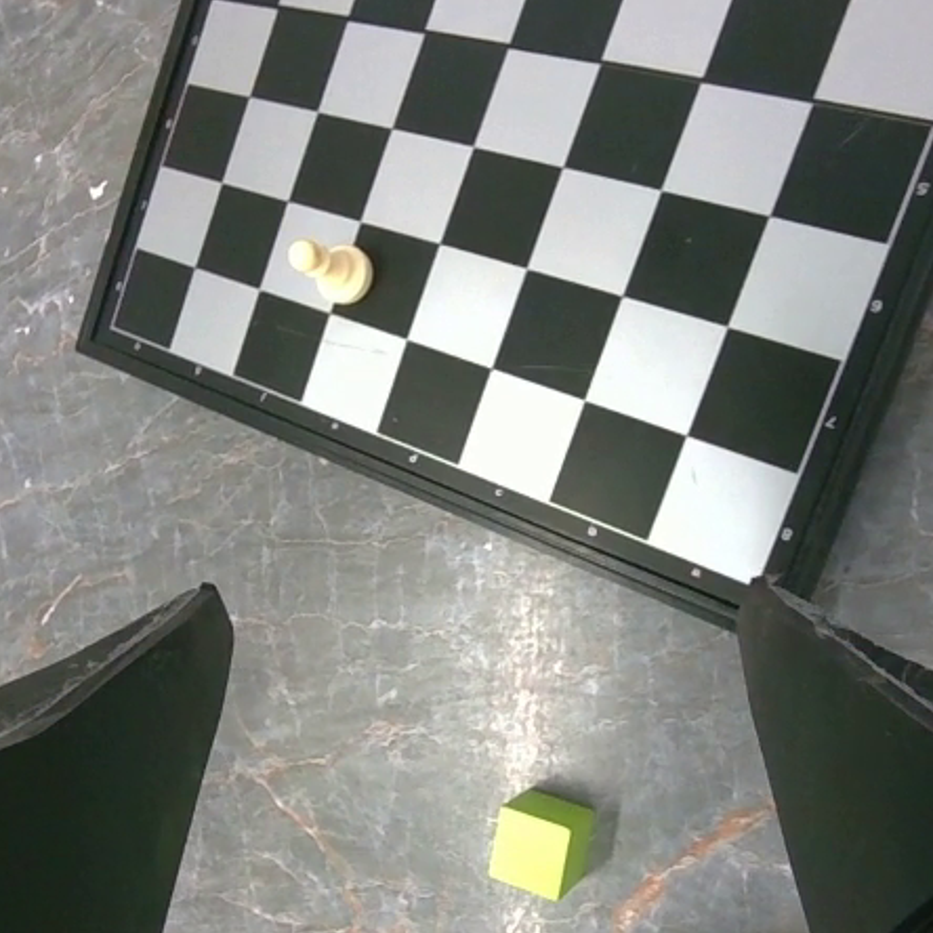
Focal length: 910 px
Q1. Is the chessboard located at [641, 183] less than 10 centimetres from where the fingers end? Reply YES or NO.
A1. NO

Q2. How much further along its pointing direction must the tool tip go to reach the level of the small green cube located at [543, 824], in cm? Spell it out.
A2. two centimetres

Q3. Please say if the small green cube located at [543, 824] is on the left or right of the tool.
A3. right

